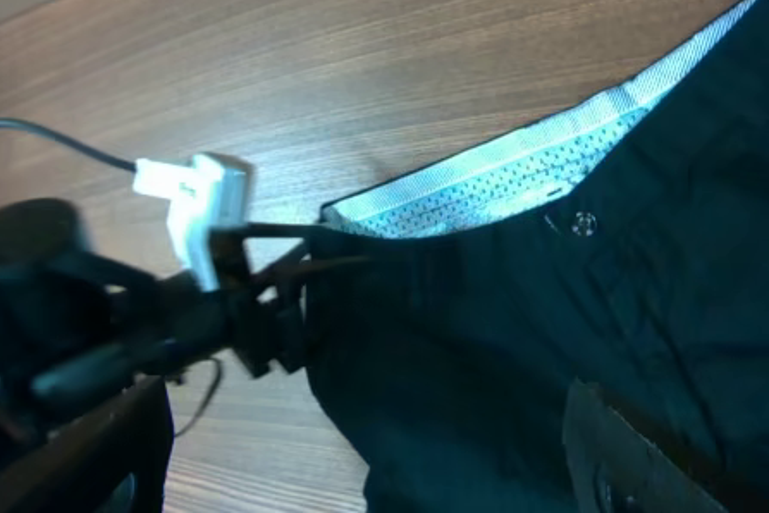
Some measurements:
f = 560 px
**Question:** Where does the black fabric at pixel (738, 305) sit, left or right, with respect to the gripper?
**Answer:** right

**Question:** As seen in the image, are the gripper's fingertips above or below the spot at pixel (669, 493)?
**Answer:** above

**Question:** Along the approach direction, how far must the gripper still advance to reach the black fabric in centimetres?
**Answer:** 18.4

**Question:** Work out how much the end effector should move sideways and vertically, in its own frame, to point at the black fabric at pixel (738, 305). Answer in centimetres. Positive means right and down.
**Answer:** (19.7, 10.8)

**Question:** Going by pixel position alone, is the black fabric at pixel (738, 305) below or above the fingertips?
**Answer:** above

